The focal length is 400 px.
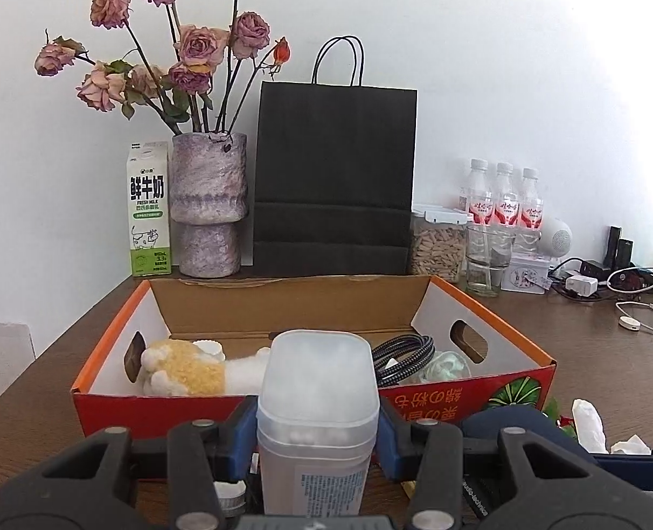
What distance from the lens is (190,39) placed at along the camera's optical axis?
18.48 inches

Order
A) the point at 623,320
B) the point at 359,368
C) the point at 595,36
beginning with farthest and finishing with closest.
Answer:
1. the point at 595,36
2. the point at 623,320
3. the point at 359,368

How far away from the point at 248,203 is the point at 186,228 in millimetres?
118

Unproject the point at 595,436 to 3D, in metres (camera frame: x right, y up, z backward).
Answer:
(0.164, -0.098, -0.186)

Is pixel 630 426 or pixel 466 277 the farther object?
pixel 466 277

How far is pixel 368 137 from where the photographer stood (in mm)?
630

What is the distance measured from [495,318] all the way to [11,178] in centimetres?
95.8

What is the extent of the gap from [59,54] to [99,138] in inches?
9.62

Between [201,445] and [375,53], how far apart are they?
0.77 meters

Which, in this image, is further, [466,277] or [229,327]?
[466,277]

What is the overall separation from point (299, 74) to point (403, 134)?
0.24 meters

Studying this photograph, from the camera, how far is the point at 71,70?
64.8cm

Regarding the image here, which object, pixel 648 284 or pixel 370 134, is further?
pixel 648 284

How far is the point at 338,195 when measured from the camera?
0.65m

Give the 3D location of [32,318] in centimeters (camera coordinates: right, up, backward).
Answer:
(-70.1, -10.9, -76.7)

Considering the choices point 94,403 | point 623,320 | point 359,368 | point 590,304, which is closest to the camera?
point 359,368

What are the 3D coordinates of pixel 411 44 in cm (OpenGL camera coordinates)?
(16.6, 43.4, -69.4)

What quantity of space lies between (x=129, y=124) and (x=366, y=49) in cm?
47.6

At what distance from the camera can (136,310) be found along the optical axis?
1.131ft

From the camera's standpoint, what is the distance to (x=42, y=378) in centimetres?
32.3

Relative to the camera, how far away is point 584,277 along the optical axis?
0.70m

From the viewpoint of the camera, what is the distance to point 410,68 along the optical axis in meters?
0.71

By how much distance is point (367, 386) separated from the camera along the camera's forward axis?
0.407 feet
